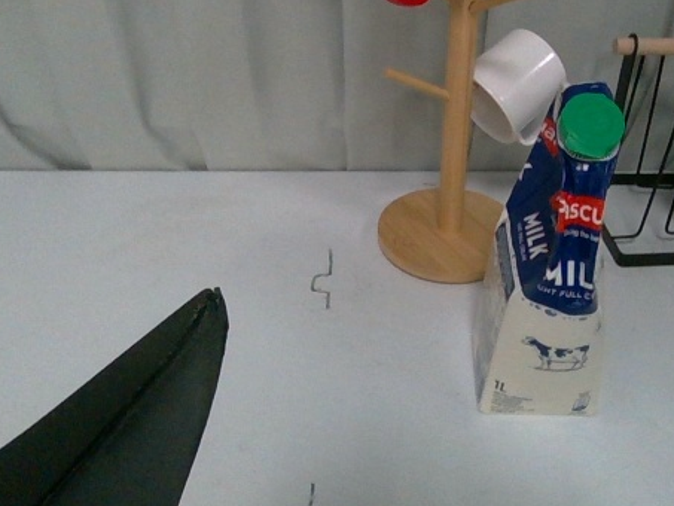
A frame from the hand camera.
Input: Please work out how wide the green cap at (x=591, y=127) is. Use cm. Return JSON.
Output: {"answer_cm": 3.0}
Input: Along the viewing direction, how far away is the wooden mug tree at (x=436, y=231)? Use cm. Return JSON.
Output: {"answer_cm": 51.6}
